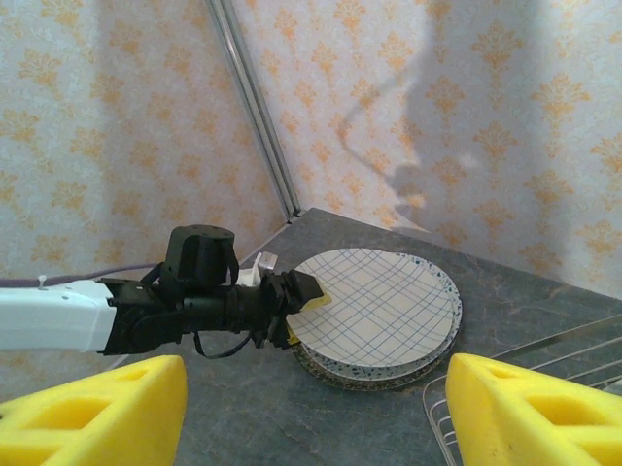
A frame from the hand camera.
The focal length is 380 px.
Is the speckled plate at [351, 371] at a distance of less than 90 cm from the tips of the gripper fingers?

yes

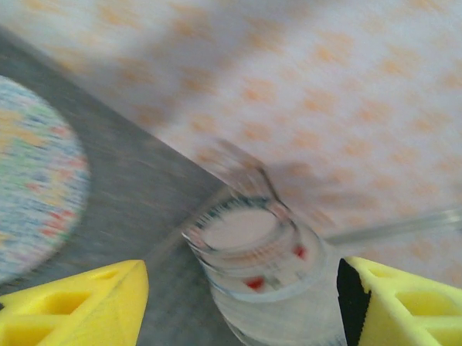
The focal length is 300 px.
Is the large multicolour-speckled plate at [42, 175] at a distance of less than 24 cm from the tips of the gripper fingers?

no

